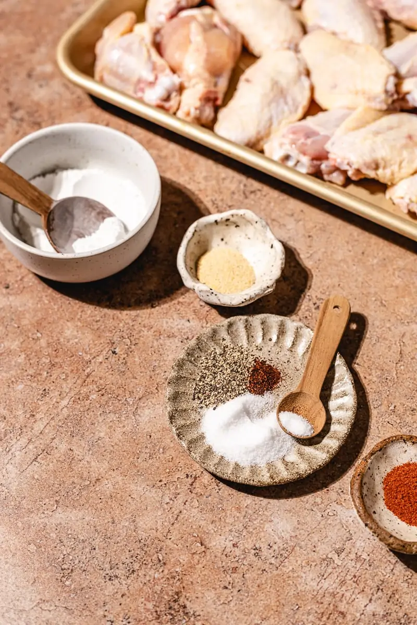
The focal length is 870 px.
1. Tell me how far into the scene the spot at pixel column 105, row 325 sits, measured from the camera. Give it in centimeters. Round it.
That's 58cm.
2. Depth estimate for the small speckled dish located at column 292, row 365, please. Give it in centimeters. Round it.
Roughly 55cm from the viewpoint.
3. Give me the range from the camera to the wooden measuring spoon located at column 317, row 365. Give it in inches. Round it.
Approximately 21in.
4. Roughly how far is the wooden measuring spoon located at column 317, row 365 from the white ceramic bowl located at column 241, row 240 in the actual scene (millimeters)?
111mm or so.
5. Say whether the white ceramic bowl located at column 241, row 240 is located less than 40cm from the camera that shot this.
Nope.
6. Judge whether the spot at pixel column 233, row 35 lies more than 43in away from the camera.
Nope.
